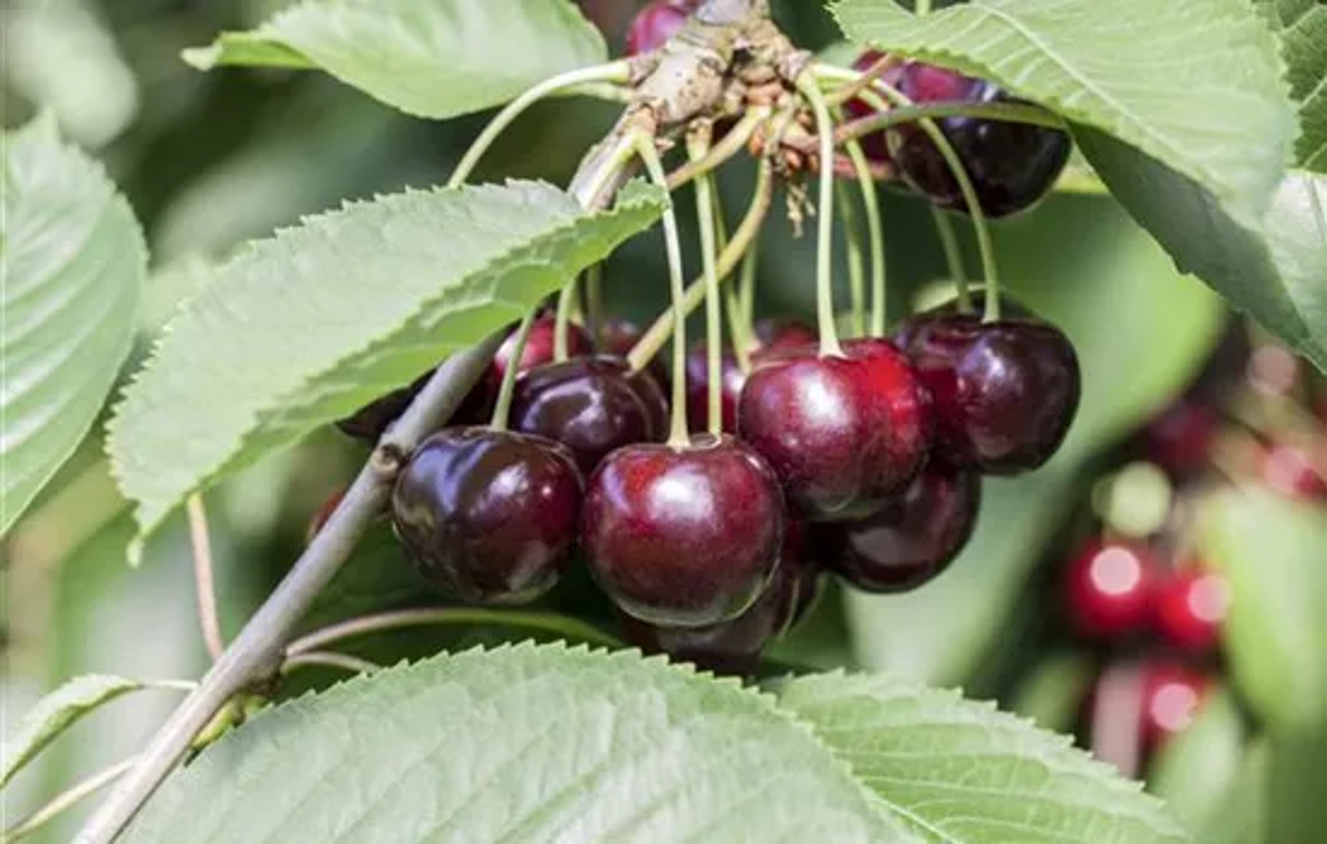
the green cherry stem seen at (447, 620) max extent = 1.8 inches
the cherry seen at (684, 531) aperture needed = 1.0 inches
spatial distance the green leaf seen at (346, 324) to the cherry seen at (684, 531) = 2.4 inches
